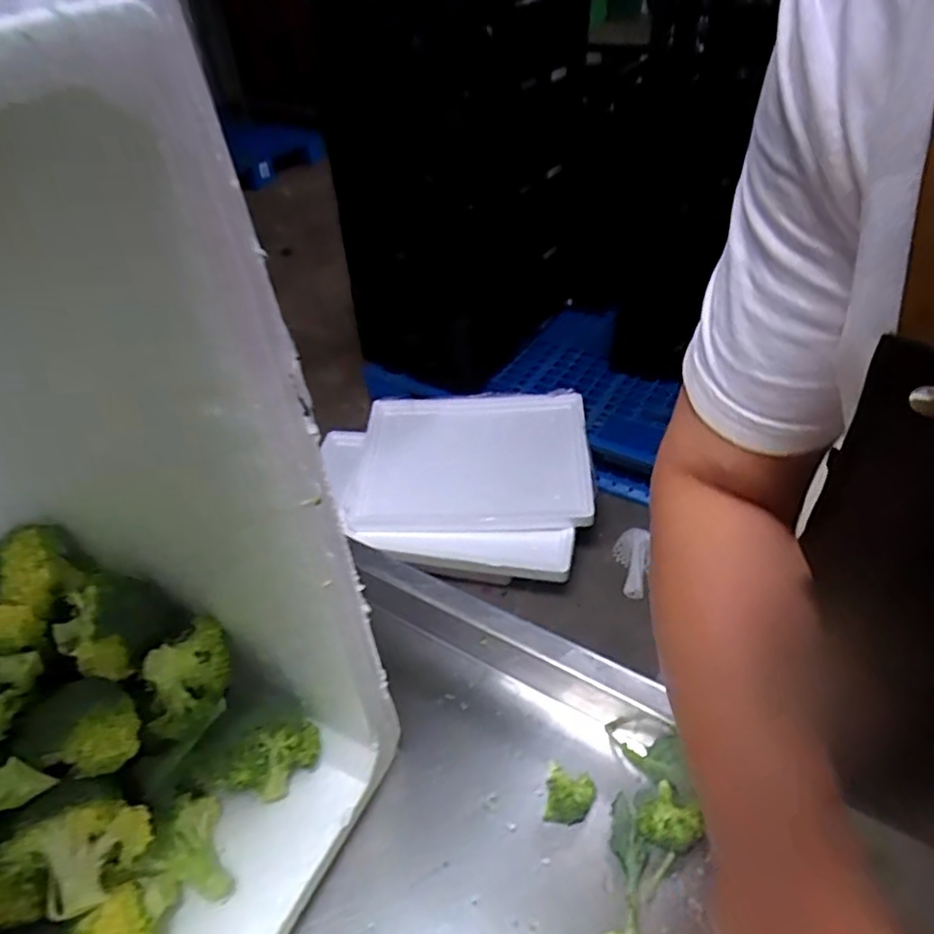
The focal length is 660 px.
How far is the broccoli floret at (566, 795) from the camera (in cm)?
40.4
